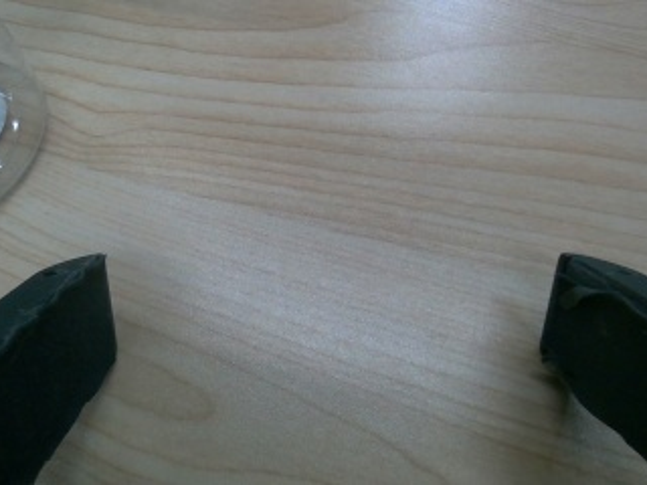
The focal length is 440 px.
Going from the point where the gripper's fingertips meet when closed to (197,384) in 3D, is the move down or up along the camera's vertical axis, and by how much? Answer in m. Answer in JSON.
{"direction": "down", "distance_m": 0.023}

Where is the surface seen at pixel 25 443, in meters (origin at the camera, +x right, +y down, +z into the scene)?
(-0.041, 0.028, 0.057)

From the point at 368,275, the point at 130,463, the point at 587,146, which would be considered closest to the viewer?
the point at 130,463

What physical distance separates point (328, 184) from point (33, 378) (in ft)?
0.258

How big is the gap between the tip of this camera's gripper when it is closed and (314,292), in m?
0.012

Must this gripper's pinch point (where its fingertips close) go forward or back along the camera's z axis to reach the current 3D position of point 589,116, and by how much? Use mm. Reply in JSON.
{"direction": "forward", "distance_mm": 19}

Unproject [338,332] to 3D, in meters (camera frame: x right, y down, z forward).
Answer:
(0.003, 0.020, 0.098)

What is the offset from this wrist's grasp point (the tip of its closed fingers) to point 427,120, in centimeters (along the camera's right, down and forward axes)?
(2.9, -4.1, 1.5)

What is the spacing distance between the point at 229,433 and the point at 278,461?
0.43 inches

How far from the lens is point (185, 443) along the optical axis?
0.085m

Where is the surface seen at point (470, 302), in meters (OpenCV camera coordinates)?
(0.033, 0.014, 0.103)

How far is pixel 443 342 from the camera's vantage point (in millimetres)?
98

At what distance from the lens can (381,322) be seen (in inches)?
3.92

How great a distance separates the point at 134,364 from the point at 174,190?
0.045 metres

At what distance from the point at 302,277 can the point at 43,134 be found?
0.275ft

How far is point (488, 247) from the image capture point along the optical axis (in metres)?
0.110

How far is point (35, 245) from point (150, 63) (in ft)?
0.217

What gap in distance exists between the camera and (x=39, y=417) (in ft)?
0.196

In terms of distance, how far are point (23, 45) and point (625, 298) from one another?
17.2 cm

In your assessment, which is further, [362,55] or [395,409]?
[362,55]

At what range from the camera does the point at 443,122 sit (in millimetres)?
128

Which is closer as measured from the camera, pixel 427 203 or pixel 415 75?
pixel 427 203

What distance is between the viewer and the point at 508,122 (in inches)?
5.09

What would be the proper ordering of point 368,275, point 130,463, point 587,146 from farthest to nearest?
point 587,146
point 368,275
point 130,463

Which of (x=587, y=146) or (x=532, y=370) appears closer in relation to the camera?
(x=532, y=370)

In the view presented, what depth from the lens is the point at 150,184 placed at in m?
0.112

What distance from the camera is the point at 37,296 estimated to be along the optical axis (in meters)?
0.063
